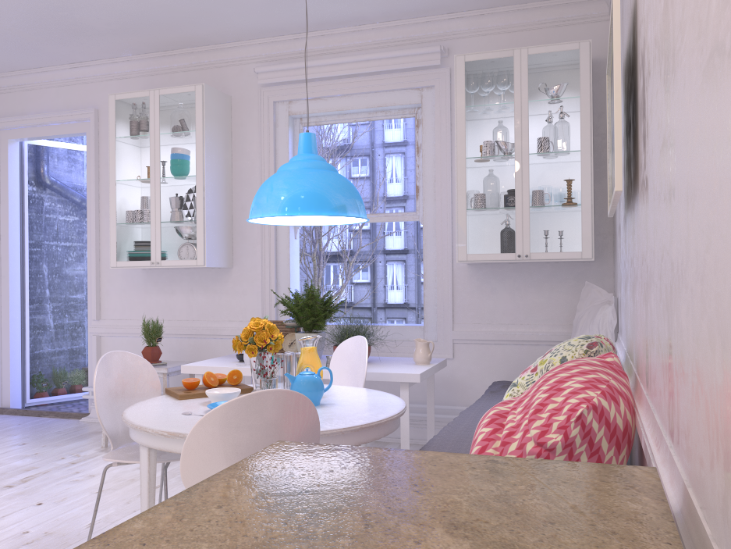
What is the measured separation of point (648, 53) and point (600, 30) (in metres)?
3.08

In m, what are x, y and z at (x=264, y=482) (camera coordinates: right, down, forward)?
(-0.15, 0.31, 1.03)

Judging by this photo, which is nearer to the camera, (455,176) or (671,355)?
(671,355)

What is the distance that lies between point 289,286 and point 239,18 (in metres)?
1.92

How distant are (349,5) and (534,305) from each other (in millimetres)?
2320

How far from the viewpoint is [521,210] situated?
4.23m

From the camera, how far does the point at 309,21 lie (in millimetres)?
4807

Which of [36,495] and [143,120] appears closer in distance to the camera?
[36,495]

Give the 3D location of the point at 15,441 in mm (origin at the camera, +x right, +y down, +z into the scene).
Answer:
(-2506, 1197, 4941)

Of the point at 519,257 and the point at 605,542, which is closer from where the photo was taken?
the point at 605,542

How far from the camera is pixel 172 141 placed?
16.4 ft

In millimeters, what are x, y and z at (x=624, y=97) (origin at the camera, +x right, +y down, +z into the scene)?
(1073, -734, 2876)

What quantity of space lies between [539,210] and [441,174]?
2.78 feet

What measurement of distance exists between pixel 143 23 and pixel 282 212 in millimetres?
2663

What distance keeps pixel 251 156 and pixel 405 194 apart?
3.98 feet

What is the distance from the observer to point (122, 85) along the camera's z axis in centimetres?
560

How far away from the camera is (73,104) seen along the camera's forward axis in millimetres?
5750

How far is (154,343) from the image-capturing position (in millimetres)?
4923

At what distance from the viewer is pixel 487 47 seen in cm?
469

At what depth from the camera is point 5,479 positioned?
13.1ft

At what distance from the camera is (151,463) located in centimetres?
247

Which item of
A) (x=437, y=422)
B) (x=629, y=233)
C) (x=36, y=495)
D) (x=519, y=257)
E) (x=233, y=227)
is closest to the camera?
(x=629, y=233)

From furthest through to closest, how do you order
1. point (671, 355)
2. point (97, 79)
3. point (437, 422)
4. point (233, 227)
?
1. point (97, 79)
2. point (233, 227)
3. point (437, 422)
4. point (671, 355)
